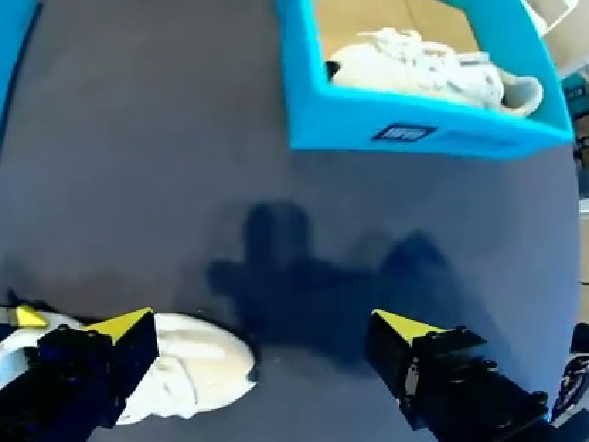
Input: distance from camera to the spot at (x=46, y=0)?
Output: The spot at (x=46, y=0) sits about 25.7 centimetres away.
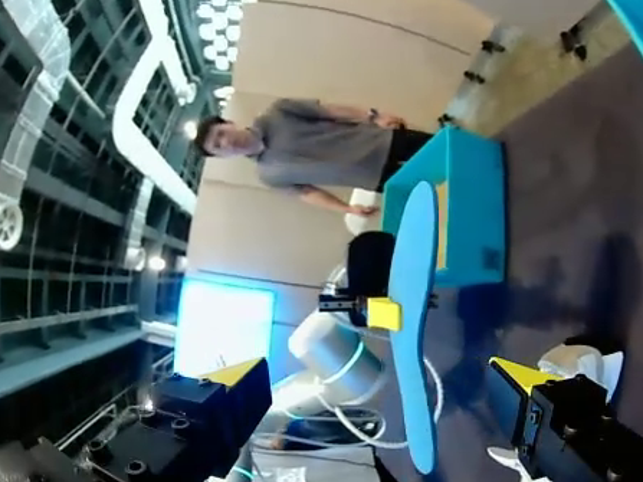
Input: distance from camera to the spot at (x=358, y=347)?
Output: The spot at (x=358, y=347) sits about 49.0 centimetres away.
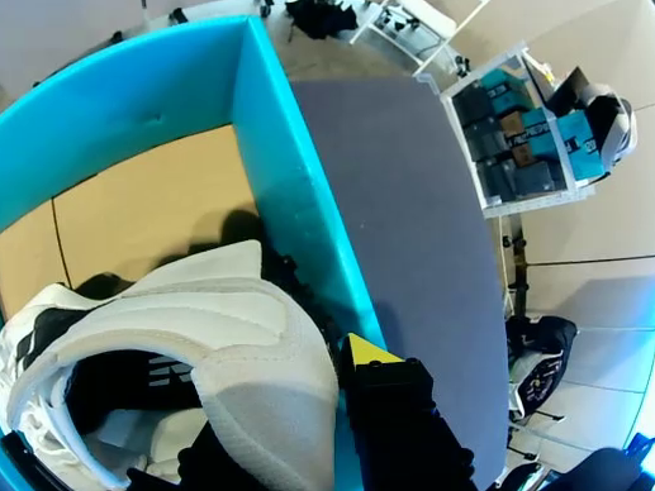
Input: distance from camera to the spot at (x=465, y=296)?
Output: The spot at (x=465, y=296) sits about 34.0 centimetres away.
